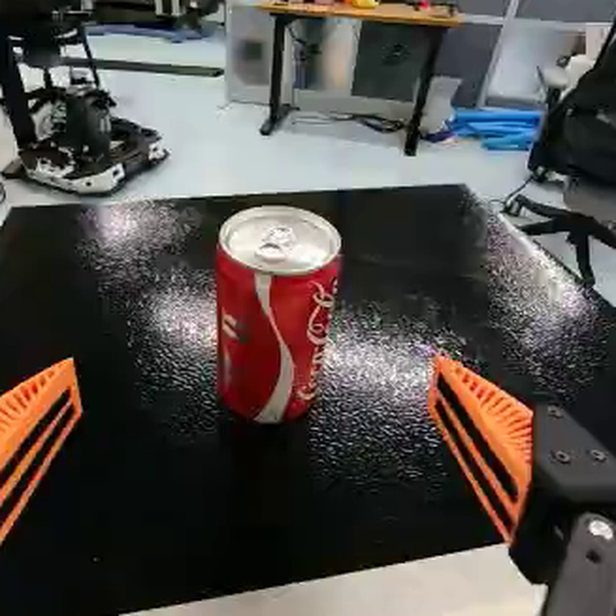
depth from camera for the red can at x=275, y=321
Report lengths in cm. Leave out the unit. 20.1
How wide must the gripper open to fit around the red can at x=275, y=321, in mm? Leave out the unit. 53
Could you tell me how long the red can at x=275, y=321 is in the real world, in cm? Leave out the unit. 11.5
